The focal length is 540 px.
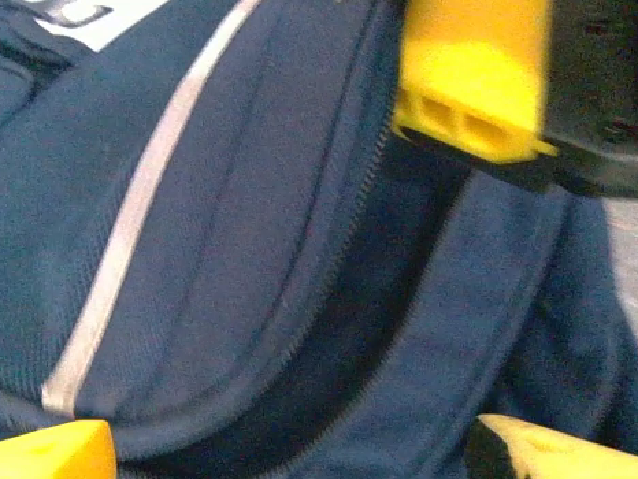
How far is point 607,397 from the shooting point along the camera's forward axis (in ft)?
0.65

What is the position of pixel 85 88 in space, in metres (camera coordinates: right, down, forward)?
(-0.094, -0.061, 0.209)

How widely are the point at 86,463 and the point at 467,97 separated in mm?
102

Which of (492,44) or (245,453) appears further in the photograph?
(245,453)

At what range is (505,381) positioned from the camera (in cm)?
20.6

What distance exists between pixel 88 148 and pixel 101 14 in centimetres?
10.1

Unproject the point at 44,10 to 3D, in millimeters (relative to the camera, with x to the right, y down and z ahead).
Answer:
(-135, -113, 255)

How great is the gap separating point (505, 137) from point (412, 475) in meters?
0.10

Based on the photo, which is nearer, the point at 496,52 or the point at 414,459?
the point at 496,52

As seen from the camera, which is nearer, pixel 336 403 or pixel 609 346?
pixel 336 403

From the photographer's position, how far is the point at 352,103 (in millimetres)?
131

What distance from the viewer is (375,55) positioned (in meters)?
0.13

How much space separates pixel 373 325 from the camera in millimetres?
187

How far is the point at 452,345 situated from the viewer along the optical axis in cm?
18.6

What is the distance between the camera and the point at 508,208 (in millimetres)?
208

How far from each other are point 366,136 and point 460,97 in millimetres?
24

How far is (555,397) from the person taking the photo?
200 mm

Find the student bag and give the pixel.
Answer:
(189, 192)
